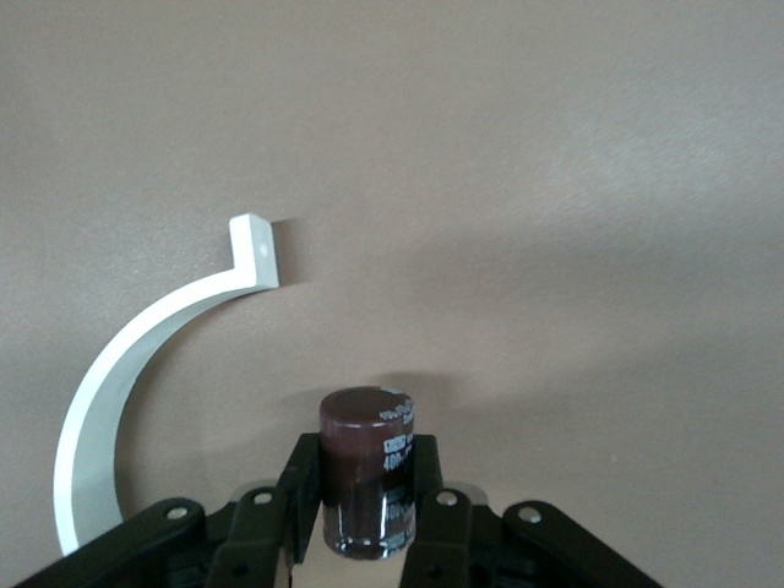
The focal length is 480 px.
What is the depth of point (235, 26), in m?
0.179
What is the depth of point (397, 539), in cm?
14.3
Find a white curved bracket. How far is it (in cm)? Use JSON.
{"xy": [136, 369], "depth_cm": 18.0}
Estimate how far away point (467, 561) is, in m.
0.089
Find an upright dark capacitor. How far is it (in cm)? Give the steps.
Pixel: (365, 471)
Edge pixels: (366, 387), (368, 559)
Size in the image = sqrt((368 - 366)^2 + (559 - 387)^2) = 172 px
True size ≈ 5.1 cm
Depth = focal length * true size / size in the image = 480 * 5.1 / 172 = 14.2 cm
